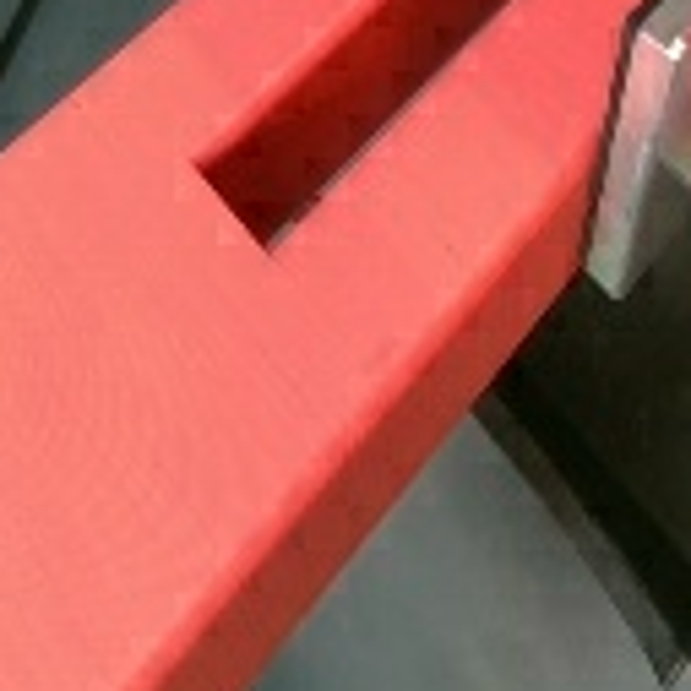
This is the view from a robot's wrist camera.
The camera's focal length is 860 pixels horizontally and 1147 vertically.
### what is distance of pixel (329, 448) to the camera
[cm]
10.7cm.

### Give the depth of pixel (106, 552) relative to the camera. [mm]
103mm.

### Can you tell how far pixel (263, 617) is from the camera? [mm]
111mm.

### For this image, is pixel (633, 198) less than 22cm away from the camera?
Yes.

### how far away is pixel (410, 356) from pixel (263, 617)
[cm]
3.1cm.

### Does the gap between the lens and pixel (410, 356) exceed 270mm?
No.

